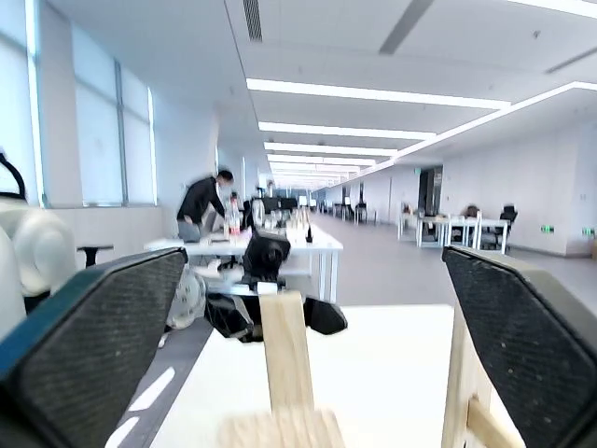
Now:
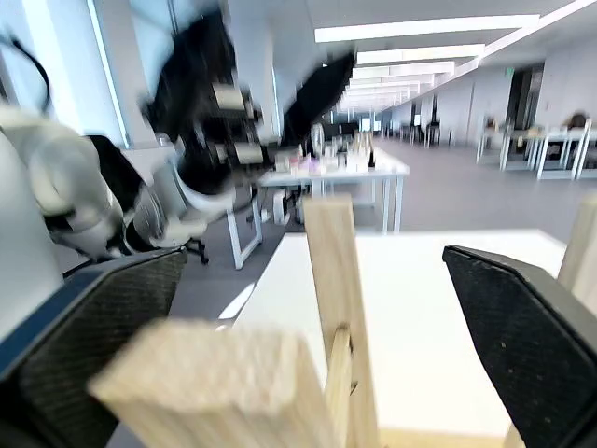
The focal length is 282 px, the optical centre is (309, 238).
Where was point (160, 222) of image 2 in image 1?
hidden
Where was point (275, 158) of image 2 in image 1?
moved
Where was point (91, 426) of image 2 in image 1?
on the gripper
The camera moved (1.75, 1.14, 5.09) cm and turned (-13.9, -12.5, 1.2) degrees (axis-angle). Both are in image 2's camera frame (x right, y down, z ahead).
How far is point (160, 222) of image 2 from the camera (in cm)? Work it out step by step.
Same point in image 1: hidden, so can't triangulate
Estimated depth ≈ 29.7 cm
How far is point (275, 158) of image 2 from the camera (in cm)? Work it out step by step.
Same point in image 1: it moved, so can't triangulate
Estimated depth ≈ 23.3 cm
